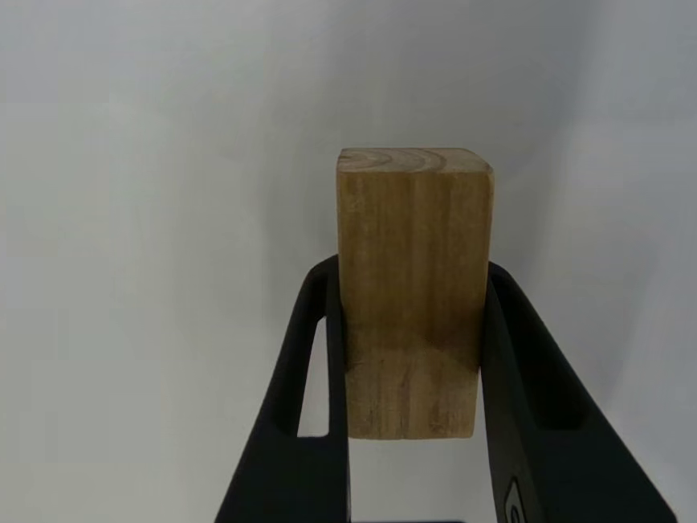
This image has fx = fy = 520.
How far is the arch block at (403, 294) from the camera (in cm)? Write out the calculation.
Actual span ≈ 2.8 cm
Opposite edges: (340, 294), (485, 294)
Apparent span = 485 - 340 = 145 px
Depth = focal length × actual span / apparent span = 520 × 2.8 / 145 = 10.0 cm
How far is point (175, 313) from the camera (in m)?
0.15
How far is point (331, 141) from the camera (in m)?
0.13
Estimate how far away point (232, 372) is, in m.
0.16
